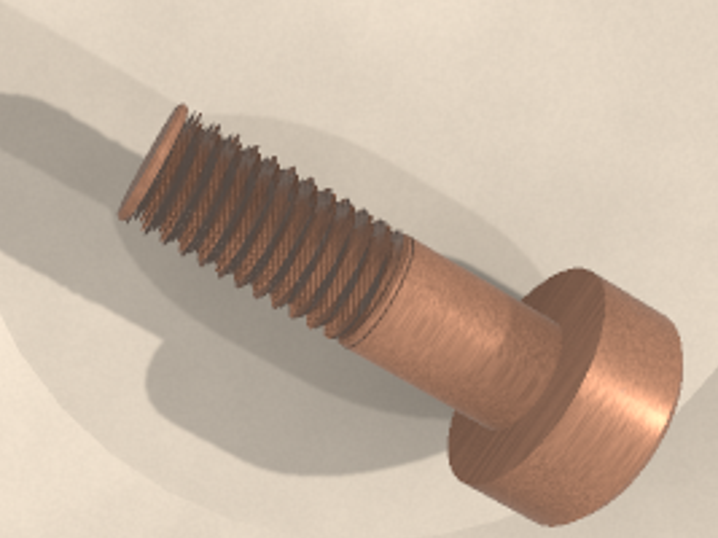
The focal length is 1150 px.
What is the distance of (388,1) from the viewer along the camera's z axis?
0.609 feet

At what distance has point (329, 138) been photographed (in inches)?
7.44

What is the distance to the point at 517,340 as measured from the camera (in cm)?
17.3

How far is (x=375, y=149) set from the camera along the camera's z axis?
0.191 meters

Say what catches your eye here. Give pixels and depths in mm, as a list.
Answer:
- bolt (434, 324): 169 mm
- plate (219, 461): 199 mm

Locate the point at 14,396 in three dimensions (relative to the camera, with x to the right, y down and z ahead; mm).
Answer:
(-58, 21, 188)

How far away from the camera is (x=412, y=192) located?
7.61 inches

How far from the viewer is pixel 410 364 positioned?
0.563 ft

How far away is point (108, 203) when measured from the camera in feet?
0.608

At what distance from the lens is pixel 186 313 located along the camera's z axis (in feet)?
0.629

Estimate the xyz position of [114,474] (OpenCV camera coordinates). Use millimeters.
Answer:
(-42, 36, 195)
